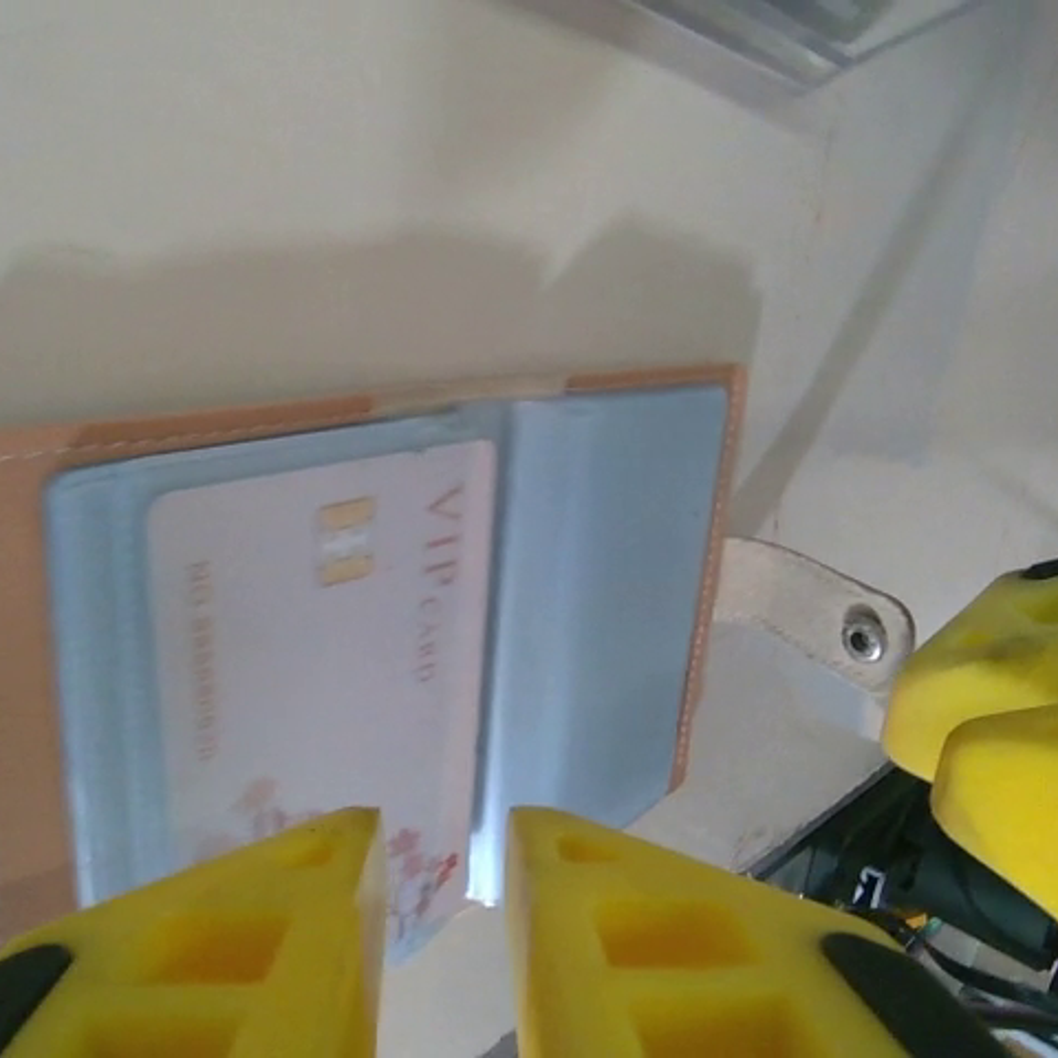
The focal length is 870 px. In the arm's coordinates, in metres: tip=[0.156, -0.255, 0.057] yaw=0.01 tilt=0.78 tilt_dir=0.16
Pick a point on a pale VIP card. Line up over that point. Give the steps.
Pale VIP card: at (320, 662)
Spot straight below the gripper: (282, 739)
Gap right in the image ≈ 0.006 m
Gap up in the image ≈ 0.009 m
Image right, in the arm's axes = (cos(yaw), sin(yaw)) = (cos(0.01), sin(0.01)) = (1.000, 0.010)
Image up, in the arm's axes = (-sin(yaw), cos(yaw)) = (-0.010, 1.000)
Move = gap right × image right + gap up × image up = 0.006 × (1.000, 0.010) + 0.009 × (-0.010, 1.000) = (0.006, 0.009) m
Target = tip + move = (0.156, -0.255) + (0.006, 0.009) = (0.162, -0.246) m
Distance to move = √(0.006² + 0.009²) = 0.011 m
Lined up already (within 0.02 m)? 0.011 < 0.02, so yes
